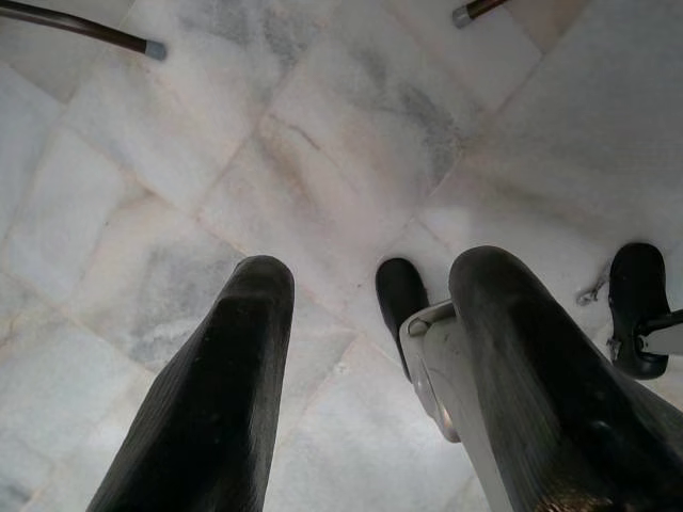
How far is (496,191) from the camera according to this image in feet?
2.078

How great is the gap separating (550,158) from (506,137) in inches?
2.75

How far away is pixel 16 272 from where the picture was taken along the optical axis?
702 mm

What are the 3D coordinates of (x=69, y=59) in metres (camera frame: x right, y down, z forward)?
(-0.434, -0.308, 0.676)

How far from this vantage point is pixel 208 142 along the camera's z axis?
663mm

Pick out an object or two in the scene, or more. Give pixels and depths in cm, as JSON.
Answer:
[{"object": "floor", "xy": [319, 127], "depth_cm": 64.8}]

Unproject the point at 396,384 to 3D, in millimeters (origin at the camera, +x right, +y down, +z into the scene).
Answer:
(76, 195, 655)

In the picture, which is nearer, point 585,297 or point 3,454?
point 585,297

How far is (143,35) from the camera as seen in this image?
0.665 meters

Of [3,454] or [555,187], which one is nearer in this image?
[555,187]

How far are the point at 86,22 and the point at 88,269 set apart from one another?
35.9 cm

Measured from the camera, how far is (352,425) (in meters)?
0.664

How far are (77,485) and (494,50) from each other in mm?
947

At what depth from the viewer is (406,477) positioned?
2.166 feet

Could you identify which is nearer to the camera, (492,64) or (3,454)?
(492,64)

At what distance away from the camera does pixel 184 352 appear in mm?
68

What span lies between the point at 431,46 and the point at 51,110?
1.962 ft

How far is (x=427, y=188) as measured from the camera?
640 mm
